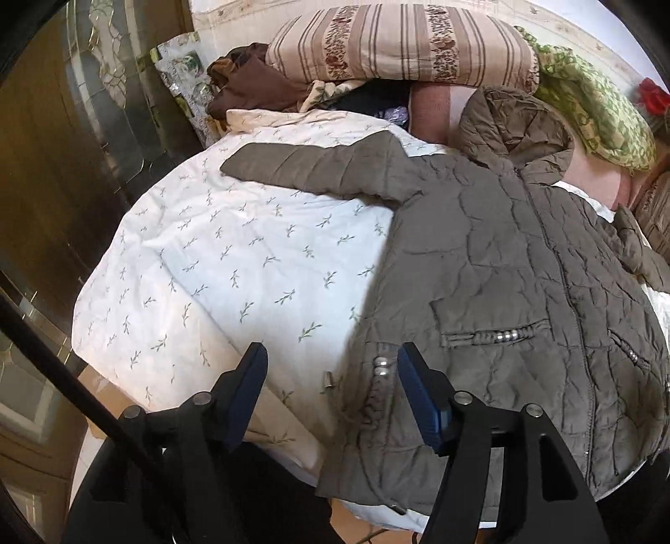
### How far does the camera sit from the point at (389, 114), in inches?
Estimated at 23.8 inches.

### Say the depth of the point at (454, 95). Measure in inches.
It's about 19.0 inches away.

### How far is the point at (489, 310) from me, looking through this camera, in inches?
Around 8.8 inches.

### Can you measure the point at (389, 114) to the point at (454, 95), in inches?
Close to 7.8 inches.

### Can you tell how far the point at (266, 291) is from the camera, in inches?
11.1 inches from the camera.

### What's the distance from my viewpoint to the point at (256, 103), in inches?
Approximately 22.4 inches.

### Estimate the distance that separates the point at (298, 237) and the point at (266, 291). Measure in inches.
That's roughly 3.7 inches.

